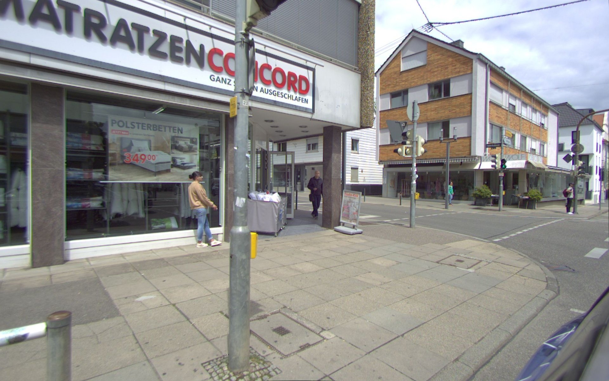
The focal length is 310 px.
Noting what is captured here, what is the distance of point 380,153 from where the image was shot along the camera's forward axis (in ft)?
86.9

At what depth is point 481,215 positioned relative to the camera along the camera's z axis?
48.3 feet

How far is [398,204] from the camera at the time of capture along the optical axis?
20.3 m

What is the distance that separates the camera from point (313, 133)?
10.7 meters

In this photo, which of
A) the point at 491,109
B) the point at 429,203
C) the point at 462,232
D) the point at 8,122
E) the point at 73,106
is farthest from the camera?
the point at 491,109

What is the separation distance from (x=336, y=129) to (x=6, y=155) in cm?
716

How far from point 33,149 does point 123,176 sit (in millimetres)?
1360

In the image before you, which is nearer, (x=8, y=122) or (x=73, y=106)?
(x=8, y=122)

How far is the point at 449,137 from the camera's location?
72.6ft

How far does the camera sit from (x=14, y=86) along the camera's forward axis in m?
5.80

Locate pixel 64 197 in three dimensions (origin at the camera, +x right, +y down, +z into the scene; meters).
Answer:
(-3.84, 0.16, 5.12)

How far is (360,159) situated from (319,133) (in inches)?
879

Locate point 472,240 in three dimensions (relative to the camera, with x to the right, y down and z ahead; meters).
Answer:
(4.34, 1.29, 7.94)

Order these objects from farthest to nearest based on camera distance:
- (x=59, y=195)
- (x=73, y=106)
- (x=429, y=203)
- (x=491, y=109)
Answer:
(x=491, y=109), (x=429, y=203), (x=73, y=106), (x=59, y=195)

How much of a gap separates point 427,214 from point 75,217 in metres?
13.3

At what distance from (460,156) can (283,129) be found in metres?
16.4

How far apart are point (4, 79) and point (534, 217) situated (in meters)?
18.1

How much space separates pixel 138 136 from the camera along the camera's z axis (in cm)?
598

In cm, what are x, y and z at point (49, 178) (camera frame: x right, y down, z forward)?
(-388, -13, 488)

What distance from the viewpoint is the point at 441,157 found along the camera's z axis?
22677mm

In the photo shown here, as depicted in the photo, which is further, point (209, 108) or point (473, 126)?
point (473, 126)

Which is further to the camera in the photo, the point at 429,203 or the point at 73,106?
the point at 429,203

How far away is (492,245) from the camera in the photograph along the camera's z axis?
290 inches
